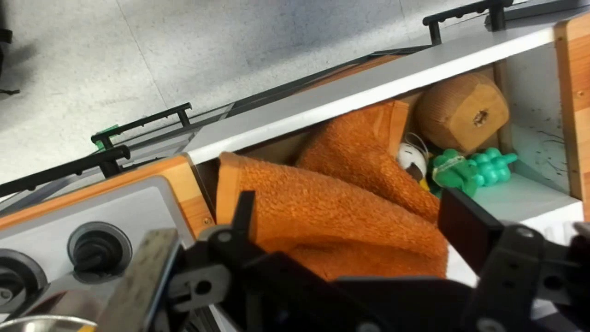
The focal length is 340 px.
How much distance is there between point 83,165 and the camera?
0.36m

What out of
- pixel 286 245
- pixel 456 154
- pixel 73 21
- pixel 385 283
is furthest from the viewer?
pixel 73 21

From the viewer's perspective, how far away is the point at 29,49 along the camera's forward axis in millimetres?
777

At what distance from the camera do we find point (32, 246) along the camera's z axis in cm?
27.6

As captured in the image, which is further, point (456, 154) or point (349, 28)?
point (349, 28)

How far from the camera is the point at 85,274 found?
26.1 centimetres

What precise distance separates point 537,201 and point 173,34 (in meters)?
0.77

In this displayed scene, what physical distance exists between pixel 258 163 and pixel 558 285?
194 millimetres

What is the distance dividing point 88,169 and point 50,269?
0.407 feet

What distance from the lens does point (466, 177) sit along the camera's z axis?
341mm

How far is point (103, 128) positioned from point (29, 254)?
0.63 metres

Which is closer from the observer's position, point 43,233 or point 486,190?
point 43,233

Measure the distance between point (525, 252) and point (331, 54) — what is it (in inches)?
30.75

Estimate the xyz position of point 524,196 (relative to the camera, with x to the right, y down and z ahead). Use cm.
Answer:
(23.1, 3.1, 34.1)

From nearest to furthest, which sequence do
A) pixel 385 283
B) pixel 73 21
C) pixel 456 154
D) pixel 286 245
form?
pixel 385 283 → pixel 286 245 → pixel 456 154 → pixel 73 21

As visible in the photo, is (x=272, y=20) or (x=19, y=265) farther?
(x=272, y=20)

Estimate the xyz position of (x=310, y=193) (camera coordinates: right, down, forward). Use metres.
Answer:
(0.012, 0.020, 0.246)

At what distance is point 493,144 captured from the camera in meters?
0.39

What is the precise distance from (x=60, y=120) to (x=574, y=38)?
3.173ft

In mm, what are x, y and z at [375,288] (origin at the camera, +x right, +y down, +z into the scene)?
(22, 33, 91)

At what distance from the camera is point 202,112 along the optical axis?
84.0cm

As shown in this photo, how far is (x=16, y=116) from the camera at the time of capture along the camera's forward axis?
81.7 cm

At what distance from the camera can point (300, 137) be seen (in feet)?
1.05
